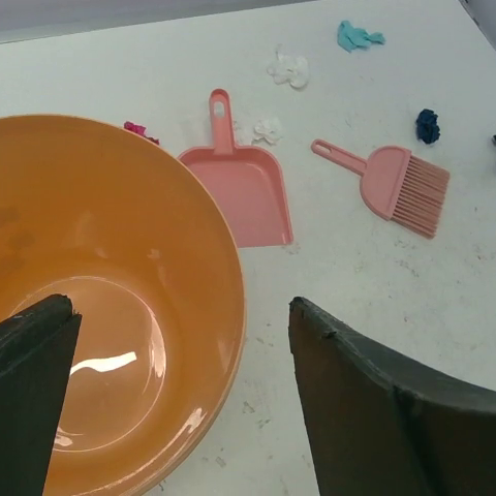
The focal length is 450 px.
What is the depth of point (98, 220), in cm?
35.5
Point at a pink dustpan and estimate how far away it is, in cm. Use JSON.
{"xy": [235, 169], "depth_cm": 58.0}
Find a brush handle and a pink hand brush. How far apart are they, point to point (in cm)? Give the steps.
Brush handle: pixel (323, 149), depth ≈ 61.7 cm
Pink hand brush: pixel (405, 181), depth ≈ 61.2 cm
Difference across the image ≈ 12.0 cm
Depth difference = 61.7 − 61.2 = 0.5 cm
Total distance = √(difference across the image² + depth difference²) = √(12.0² + 0.5²) = 12.0 cm
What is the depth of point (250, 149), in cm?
56.8
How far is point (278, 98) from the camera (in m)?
0.64
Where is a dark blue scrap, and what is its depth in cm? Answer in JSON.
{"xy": [427, 121], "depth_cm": 64.3}
